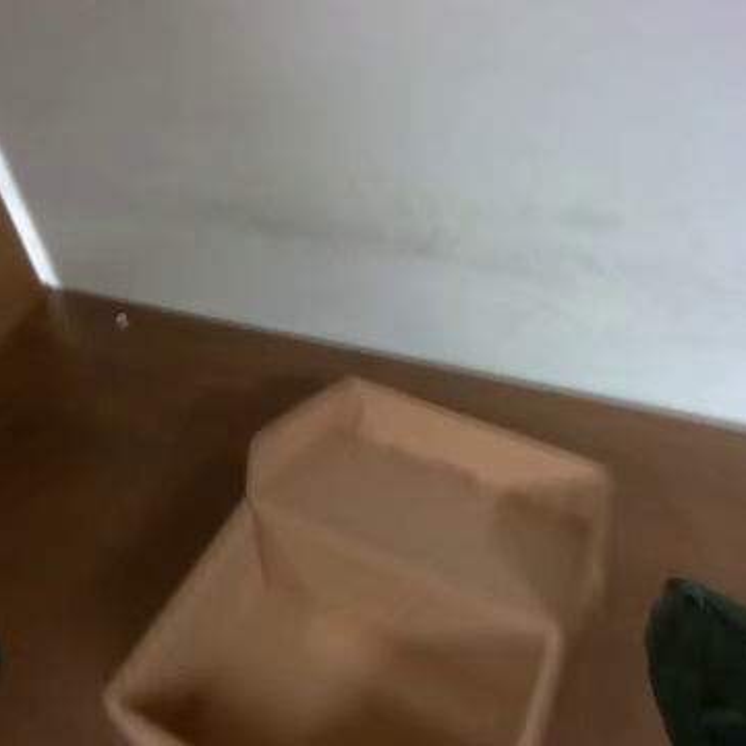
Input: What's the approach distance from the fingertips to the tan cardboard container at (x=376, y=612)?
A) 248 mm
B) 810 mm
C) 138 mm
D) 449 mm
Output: A)
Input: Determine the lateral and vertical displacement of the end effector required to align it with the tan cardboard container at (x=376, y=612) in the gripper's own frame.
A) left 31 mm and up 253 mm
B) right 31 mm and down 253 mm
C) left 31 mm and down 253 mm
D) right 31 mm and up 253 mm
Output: B)
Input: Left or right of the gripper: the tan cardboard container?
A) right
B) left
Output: A)
